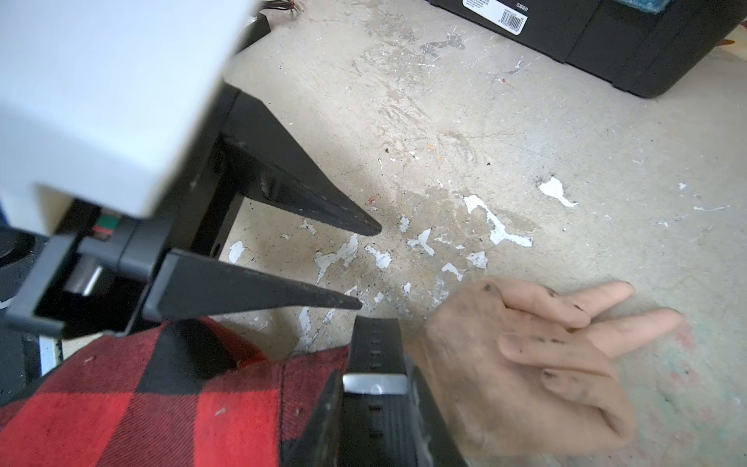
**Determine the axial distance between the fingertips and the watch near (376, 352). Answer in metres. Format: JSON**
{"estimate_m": 0.009}

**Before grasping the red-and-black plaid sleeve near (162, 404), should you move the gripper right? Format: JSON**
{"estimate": false}

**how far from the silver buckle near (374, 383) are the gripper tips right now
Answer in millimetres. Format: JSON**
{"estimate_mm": 9}

